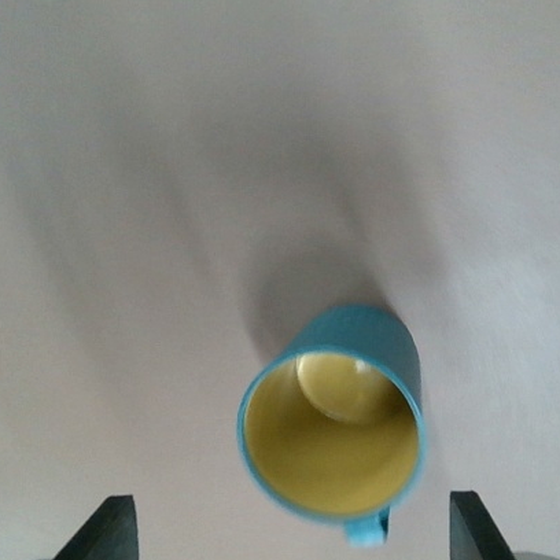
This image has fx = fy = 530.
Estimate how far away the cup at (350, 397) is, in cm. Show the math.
Real size ≈ 11.1 cm
Edge pixels: (293, 510), (392, 315)
Size in the image = √((392 − 293)² + (510 − 315)²) = 219 px
Distance = focal length × real size / size in the image = 530 × 11.1 / 219 = 26.9 cm
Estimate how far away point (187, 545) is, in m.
0.355
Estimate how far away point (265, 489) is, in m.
0.231
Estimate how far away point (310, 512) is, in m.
0.229
